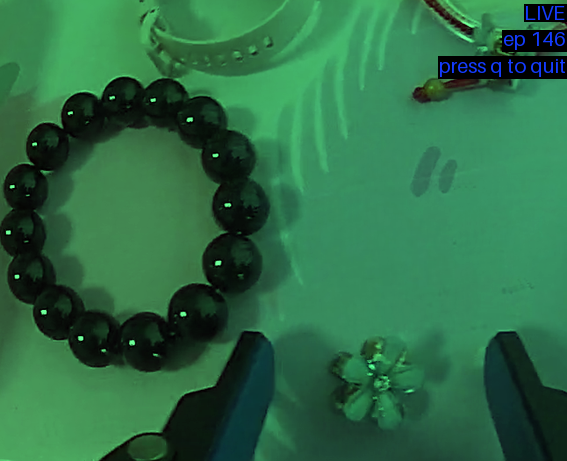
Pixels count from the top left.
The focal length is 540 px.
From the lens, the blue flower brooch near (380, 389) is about 12.4 centimeters away.
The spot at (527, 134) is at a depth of 14.4 centimeters.
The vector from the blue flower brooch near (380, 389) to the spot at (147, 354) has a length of 5.8 centimeters.
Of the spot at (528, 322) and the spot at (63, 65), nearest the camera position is the spot at (528, 322).
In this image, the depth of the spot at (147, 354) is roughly 13.2 centimeters.
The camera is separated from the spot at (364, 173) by 14.9 centimeters.
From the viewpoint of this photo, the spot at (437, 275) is 13.4 centimeters away.
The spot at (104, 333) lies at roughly 13.5 centimeters from the camera.
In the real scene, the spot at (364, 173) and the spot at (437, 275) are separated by 3.6 centimeters, point to point.
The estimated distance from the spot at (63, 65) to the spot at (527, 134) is 16.8 centimeters.
